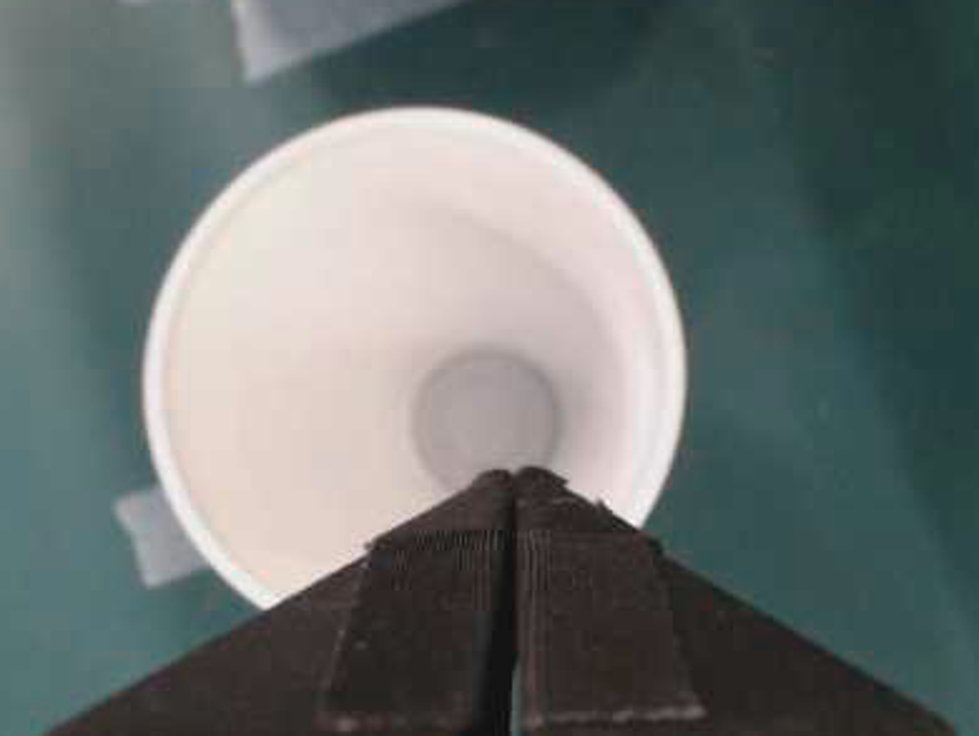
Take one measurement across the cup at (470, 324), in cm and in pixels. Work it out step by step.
Physical size ≈ 7.7 cm
Edge pixels: (143, 396), (668, 282)
Apparent size = √((668 − 143)² + (396 − 282)²) = 537 px
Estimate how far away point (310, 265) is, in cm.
26.6
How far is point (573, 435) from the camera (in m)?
0.296
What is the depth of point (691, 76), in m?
0.309
